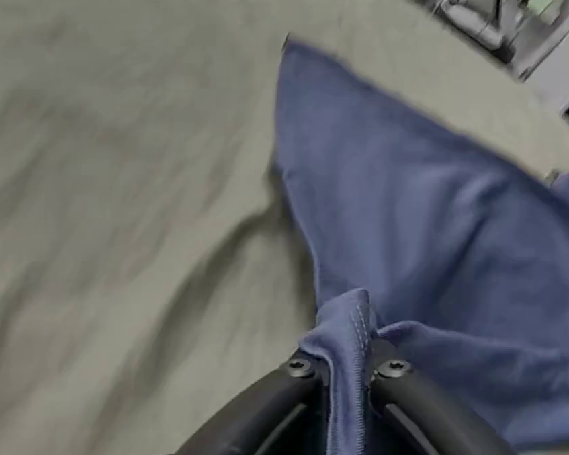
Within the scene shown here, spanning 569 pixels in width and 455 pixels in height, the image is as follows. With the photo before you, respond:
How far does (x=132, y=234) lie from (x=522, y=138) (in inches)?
28.17

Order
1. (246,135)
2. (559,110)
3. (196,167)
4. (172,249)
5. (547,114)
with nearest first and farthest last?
(172,249) → (196,167) → (246,135) → (547,114) → (559,110)

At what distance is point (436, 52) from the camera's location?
67.9cm

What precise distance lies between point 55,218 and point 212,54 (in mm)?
217

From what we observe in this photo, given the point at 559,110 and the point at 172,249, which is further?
the point at 559,110

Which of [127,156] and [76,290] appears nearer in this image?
[76,290]

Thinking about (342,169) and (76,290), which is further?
(342,169)

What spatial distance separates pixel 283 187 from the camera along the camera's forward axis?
0.272m

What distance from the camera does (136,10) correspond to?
0.317m

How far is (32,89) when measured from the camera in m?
0.222

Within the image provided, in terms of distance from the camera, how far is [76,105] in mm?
235

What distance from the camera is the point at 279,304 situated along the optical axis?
8.95 inches

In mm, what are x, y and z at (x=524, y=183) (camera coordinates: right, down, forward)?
(319, -53, 440)

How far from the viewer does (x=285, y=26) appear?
425 mm

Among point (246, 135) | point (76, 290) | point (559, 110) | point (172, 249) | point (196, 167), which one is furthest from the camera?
point (559, 110)

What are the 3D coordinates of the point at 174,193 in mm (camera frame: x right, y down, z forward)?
(-70, -20, 235)

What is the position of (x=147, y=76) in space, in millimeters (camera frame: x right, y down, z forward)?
(-112, -115, 278)

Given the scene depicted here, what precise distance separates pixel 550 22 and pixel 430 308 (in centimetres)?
407.8

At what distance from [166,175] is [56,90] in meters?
0.107

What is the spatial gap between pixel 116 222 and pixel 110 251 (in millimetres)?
18

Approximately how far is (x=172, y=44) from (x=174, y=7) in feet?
0.234

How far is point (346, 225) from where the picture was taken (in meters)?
0.272

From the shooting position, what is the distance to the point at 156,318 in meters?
0.191
